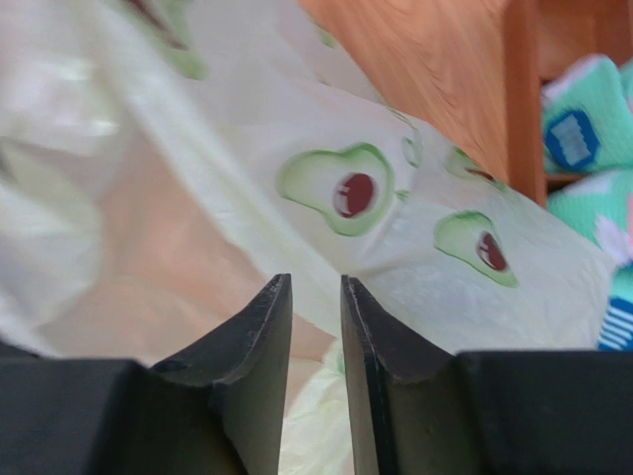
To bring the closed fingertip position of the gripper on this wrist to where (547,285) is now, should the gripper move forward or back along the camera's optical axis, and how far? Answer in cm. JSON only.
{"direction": "forward", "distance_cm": 9.9}

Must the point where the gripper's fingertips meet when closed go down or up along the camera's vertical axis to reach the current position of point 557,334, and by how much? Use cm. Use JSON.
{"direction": "down", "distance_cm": 3.8}

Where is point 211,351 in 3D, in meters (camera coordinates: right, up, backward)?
(-0.020, -0.022, -0.083)

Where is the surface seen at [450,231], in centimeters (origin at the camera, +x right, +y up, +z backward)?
(7.3, 0.4, -23.2)

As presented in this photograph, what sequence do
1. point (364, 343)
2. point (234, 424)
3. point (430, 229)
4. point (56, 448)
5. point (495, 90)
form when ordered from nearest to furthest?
point (56, 448)
point (234, 424)
point (364, 343)
point (430, 229)
point (495, 90)

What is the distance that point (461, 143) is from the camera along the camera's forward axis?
0.39 meters

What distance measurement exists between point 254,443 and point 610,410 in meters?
0.06

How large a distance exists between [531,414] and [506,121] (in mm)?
408

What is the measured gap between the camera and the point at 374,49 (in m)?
0.39

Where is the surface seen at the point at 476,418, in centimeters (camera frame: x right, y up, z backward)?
(1.3, -1.5, -3.5)

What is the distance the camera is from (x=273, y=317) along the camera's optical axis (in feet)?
0.35

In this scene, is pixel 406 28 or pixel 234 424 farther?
pixel 406 28

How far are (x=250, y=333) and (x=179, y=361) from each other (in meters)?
0.02

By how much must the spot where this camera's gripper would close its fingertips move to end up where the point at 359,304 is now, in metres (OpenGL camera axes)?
(0.011, -0.001, 0.038)

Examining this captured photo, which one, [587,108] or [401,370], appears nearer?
[401,370]

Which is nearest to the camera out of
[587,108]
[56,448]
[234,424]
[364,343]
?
[56,448]

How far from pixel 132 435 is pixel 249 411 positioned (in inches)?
1.56

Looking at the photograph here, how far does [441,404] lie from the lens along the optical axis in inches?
1.67

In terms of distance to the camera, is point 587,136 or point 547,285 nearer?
point 547,285

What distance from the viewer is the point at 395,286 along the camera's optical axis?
220mm

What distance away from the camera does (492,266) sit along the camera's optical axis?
0.776ft

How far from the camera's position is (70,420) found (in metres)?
0.03

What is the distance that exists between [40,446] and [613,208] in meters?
0.35

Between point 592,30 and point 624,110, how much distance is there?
5.98 inches

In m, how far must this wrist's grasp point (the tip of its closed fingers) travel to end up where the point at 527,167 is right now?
0.28

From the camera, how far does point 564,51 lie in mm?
393

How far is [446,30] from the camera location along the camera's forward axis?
395 mm
